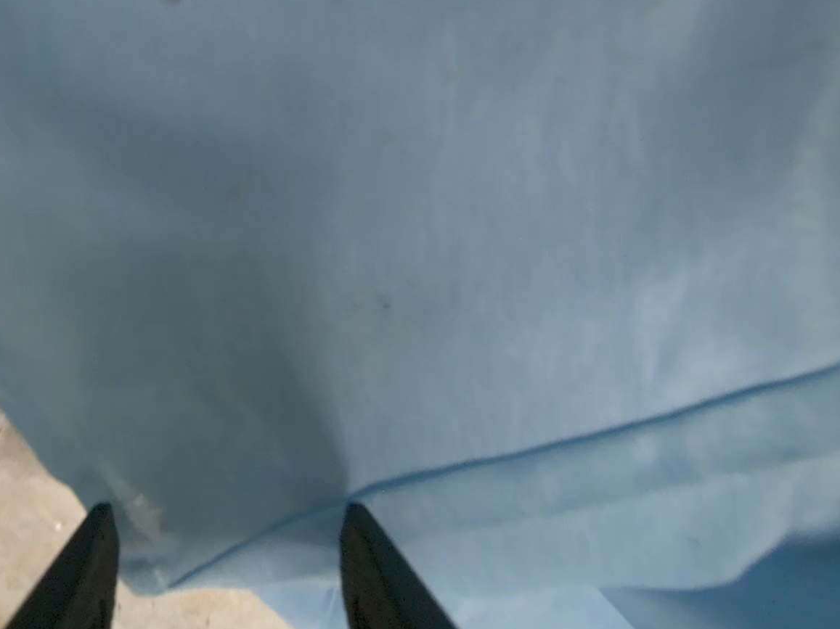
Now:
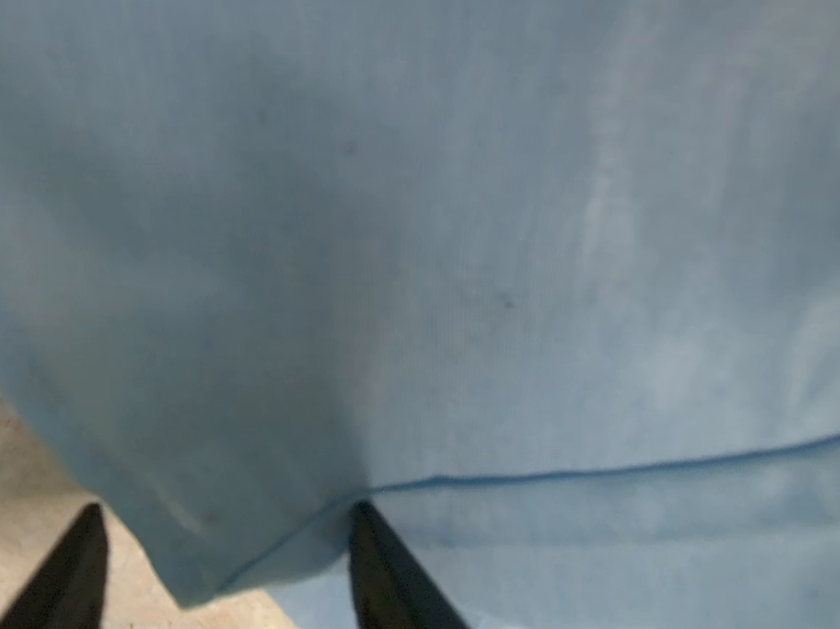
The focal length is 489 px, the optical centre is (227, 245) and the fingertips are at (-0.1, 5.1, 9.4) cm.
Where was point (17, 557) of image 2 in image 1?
[13, 549]
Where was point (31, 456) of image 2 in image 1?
[21, 460]
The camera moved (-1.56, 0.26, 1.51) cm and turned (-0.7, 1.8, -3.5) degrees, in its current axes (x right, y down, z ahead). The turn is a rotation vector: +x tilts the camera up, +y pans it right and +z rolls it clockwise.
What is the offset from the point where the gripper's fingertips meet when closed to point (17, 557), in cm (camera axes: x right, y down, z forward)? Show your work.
In image 1: (13, 549)
Lens distortion: small
Without the rotation = (13, 549) rotated by (0.7, -1.8, 3.5) degrees = (-22, 531)
Parallax in x = -22 − 17 = -39 px
Pixels from centre = -22 − 227 = -249 px
Depth = (focal length × move right − pixels from centre × move ahead) / parallax = (489 × (-1.56) − (-249) × 1.51) / (-39) = (-762.84 − (-375.99)) / (-39) = -386.85 / (-39) = 9.9 cm
Right of the camera ≈ -4.3 cm
Down from the camera ≈ 5.9 cm
Offset = (right, down, depth) − fingertips = (-4.3, 5.9, 9.9) − (-0.1, 5.1, 9.4) = (-4.2, 0.8, 0.5) cm
If I closed now, would that point be between the fingertips? maybe
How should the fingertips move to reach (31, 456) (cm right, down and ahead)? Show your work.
In image 1: (21, 460)
Lens distortion: small
Without the rotation = (21, 460) rotated by (0.7, -1.8, 3.5) degrees = (-9, 442)
Parallax in x = -9 − 31 = -40 px
Pixels from centre = -9 − 227 = -236 px
Depth = (focal length × move right − pixels from centre × move ahead) / parallax = (489 × (-1.56) − (-236) × 1.51) / (-40) = (-762.84 − (-356.36)) / (-40) = -406.48 / (-40) = 10.2 cm
Right of the camera ≈ -4.1 cm
Down from the camera ≈ 4.1 cm
Offset = (right, down, depth) − fingertips = (-4.1, 4.1, 10.2) − (-0.1, 5.1, 9.4) = (-4.0, -1.0, 0.8) cm
If I closed now, would that point be between the fingertips? maybe
